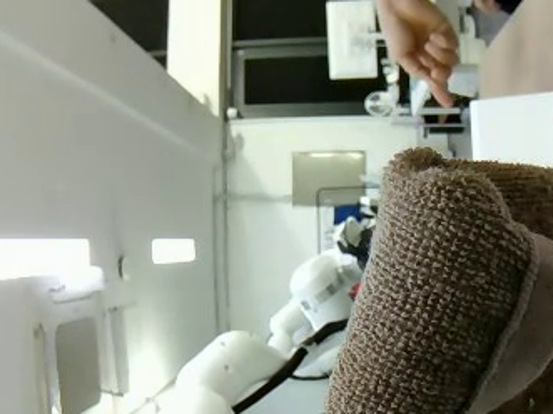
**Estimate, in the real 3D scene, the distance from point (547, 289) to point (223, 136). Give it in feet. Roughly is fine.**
19

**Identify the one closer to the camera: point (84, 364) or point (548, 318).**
point (548, 318)

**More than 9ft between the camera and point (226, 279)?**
Yes.

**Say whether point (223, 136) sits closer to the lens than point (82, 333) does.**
No.

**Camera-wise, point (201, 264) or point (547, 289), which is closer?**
point (547, 289)

